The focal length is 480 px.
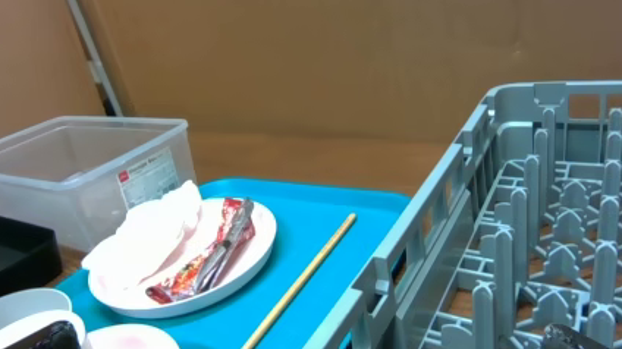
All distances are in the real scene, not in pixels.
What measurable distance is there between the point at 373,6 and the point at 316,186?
0.820 ft

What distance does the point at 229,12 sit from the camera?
2.463 feet

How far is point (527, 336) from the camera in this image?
303mm

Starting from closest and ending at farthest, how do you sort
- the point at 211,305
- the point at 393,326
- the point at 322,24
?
the point at 393,326 → the point at 211,305 → the point at 322,24

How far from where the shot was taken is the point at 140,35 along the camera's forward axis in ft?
3.000

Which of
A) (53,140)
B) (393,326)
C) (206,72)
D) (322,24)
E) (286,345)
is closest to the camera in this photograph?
(393,326)

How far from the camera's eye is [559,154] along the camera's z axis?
486 millimetres

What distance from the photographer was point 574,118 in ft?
1.563

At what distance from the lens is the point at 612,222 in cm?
36.6

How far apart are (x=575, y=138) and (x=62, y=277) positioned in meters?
0.550

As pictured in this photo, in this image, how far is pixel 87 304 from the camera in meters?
0.448

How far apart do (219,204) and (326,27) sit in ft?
0.982

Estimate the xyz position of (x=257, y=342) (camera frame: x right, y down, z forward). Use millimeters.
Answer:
(-41, 127, 360)

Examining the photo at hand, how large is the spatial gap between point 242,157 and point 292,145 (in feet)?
0.258

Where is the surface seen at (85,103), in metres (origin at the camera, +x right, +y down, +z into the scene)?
(-0.510, -0.161, 1.071)

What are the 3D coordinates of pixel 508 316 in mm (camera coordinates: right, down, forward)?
(127, 91, 307)

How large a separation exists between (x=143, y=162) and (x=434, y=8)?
1.273ft

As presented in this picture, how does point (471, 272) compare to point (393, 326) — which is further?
point (471, 272)

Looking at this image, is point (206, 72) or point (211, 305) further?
point (206, 72)

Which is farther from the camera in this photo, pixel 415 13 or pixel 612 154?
pixel 415 13

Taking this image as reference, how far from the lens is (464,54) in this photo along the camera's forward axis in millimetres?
579

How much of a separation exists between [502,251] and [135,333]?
24.4cm

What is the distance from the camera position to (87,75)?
107.3cm
